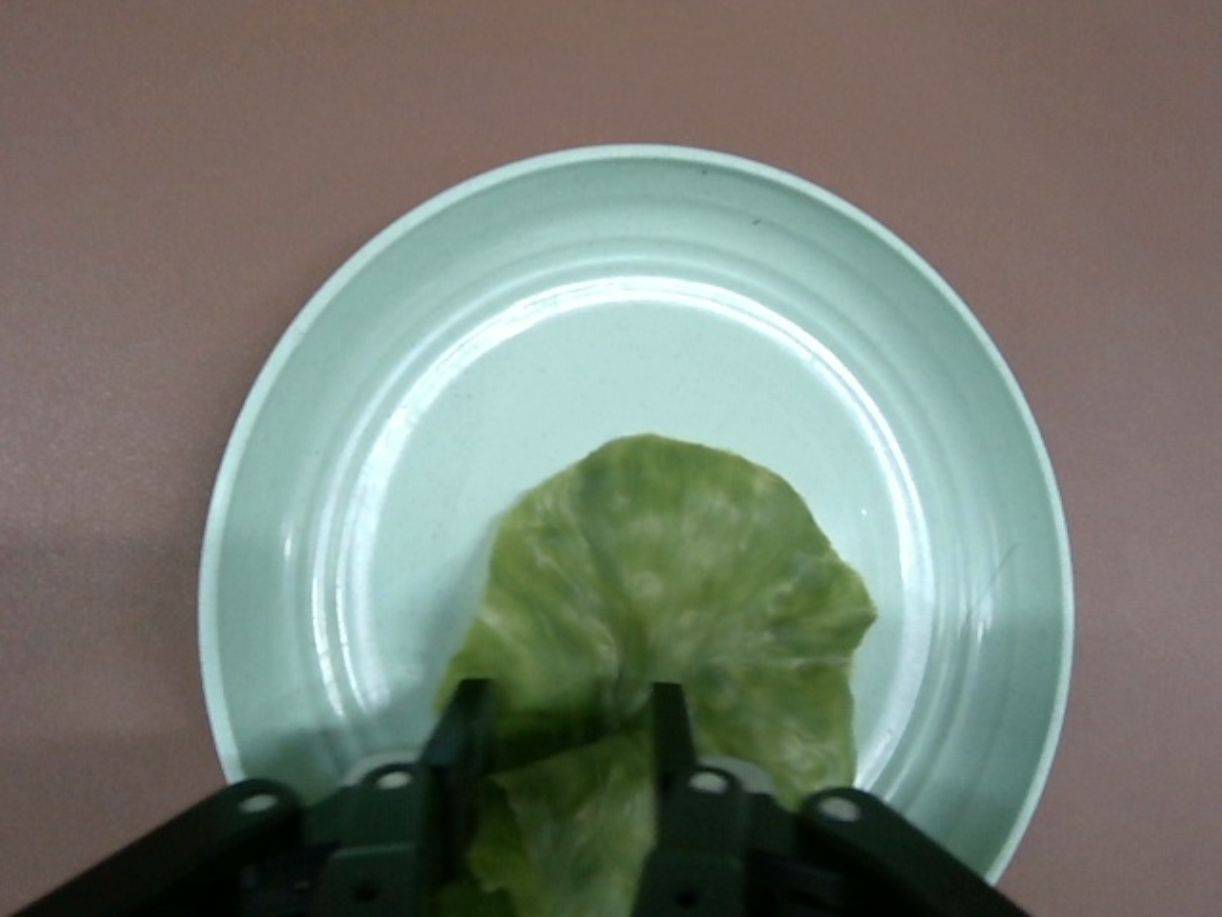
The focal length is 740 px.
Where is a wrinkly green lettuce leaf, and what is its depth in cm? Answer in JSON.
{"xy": [663, 562], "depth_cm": 16.0}
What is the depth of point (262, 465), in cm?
14.0
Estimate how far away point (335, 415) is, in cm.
15.2
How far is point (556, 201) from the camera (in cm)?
16.4
